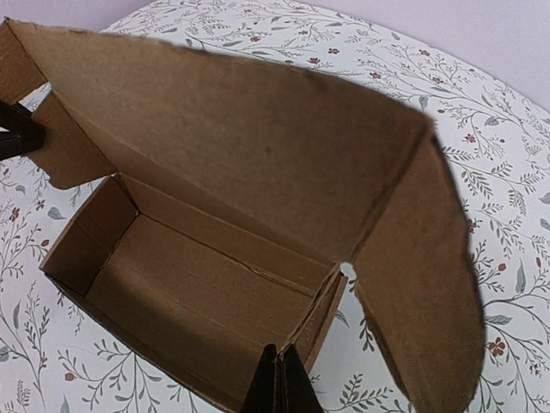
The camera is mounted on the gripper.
Q: From the camera, how far is point (268, 51)? Roughly is fine.
A: 36 cm
Q: Find the depth of point (363, 18). Roughly is fine.
A: 42 cm
Q: What's the straight distance from point (268, 51) over to point (192, 338)? Roughly is fine.
A: 36 cm
